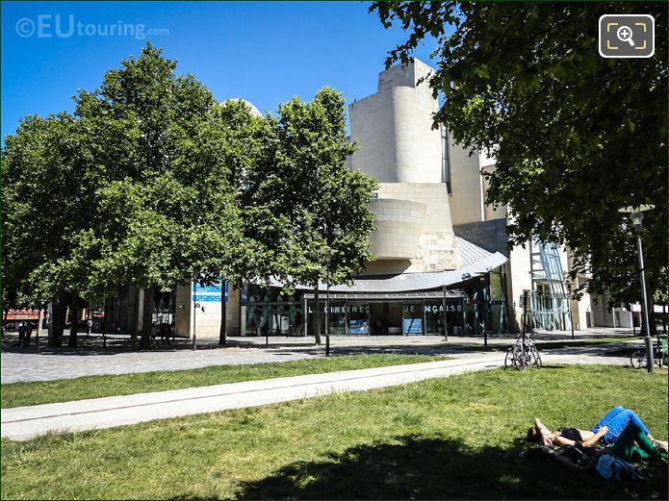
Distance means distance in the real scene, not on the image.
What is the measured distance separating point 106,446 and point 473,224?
49.8 metres

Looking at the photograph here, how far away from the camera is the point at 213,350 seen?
2586 cm

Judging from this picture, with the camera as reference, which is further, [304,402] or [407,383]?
[407,383]

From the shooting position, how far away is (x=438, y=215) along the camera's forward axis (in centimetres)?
5128

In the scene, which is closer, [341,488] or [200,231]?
[341,488]

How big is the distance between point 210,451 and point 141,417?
8.56ft

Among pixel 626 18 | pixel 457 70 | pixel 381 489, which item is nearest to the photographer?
pixel 626 18

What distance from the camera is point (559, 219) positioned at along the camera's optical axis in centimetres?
531

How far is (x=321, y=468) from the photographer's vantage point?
554 cm

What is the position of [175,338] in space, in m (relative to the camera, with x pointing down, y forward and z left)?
(7.70, 43.31, 13.96)

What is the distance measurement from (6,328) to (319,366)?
55938 millimetres

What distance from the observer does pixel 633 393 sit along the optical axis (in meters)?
10.5

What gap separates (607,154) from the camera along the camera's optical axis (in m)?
4.71

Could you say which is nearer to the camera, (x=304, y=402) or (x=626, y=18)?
(x=626, y=18)

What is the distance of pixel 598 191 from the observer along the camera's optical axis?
461 centimetres

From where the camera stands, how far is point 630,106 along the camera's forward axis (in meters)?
4.49

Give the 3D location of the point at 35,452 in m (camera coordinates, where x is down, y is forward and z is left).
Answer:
(2.48, 6.04, 3.67)

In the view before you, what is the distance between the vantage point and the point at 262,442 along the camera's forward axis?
671cm

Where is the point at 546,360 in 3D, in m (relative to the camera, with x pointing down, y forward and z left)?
(4.18, 18.75, -8.06)

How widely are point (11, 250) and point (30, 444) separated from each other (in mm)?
25329

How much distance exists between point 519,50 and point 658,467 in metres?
4.78

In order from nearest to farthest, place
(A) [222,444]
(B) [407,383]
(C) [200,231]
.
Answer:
(A) [222,444]
(B) [407,383]
(C) [200,231]

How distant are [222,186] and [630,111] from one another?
2326cm
